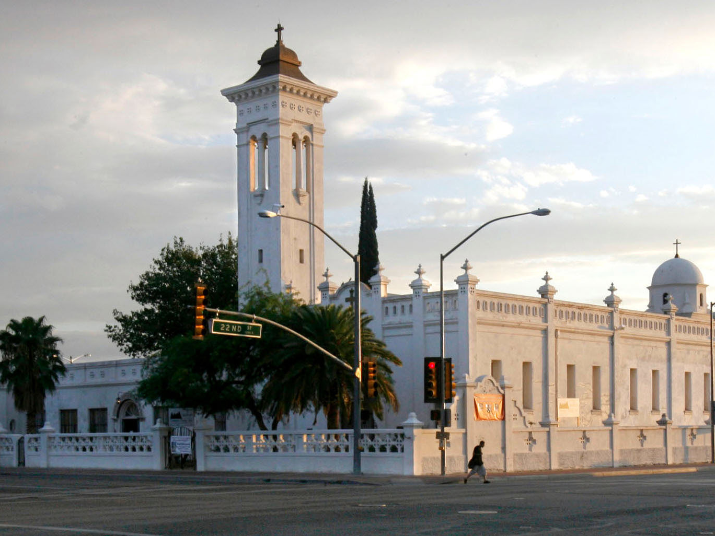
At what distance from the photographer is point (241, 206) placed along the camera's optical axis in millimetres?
59388

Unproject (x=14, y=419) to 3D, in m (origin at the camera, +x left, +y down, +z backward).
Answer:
(21.41, 9.47, -69.56)

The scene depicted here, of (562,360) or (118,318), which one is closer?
(562,360)

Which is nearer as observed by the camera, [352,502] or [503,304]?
[352,502]

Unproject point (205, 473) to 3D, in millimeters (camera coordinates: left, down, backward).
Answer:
(5787, 7838, -42514)

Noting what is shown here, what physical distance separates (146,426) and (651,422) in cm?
2757

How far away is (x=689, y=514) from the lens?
70.0 feet

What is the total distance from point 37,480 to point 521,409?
1937 cm

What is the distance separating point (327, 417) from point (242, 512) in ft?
70.7

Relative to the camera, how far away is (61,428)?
68258mm

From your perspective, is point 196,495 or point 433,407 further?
point 433,407

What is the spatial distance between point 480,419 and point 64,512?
21833 mm

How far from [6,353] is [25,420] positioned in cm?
1427

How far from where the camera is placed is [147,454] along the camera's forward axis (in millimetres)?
47692

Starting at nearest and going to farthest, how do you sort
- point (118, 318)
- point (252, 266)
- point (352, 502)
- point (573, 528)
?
point (573, 528), point (352, 502), point (252, 266), point (118, 318)

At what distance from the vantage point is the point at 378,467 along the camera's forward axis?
131ft

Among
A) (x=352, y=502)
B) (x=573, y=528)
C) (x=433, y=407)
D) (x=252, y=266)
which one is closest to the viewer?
(x=573, y=528)

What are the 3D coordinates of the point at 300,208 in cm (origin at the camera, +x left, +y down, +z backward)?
(300, -311, -5852)

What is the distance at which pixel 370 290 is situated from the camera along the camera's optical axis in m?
52.3

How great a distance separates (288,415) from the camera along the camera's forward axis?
4549 centimetres

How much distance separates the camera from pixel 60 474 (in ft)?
147

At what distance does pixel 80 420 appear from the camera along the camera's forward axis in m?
66.9

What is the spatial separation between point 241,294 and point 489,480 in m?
21.4
